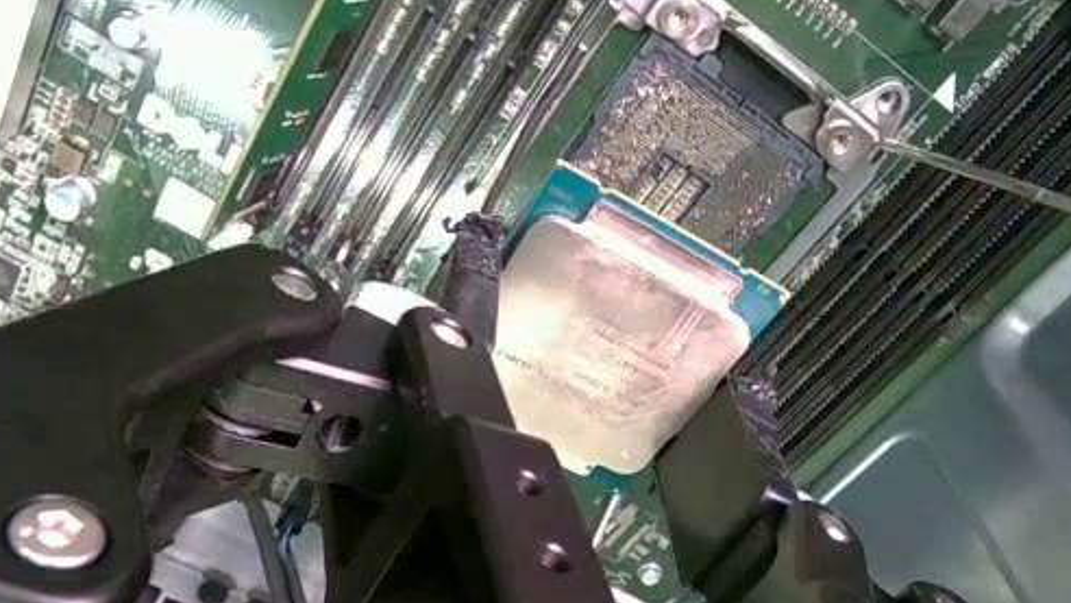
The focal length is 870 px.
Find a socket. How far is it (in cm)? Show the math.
Position in the image: (708, 133)
Edge pixels: (607, 91), (782, 216)
Apparent size = √((782 − 607)² + (216 − 91)²) = 215 px
Actual size ≈ 5.2 cm
Distance from the camera = focal length × actual size ÷ apparent size = 870 × 5.2 ÷ 215 = 21.0 cm
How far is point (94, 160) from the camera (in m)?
0.206
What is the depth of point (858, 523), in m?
0.232
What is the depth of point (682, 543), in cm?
14.1
